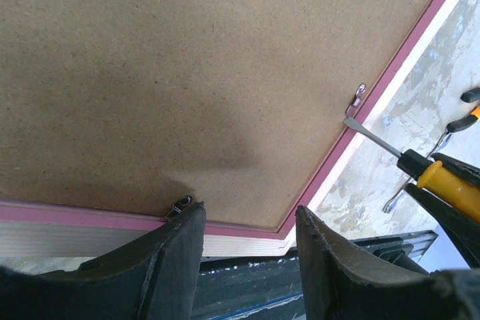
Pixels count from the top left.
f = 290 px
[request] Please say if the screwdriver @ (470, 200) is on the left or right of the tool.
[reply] Right.
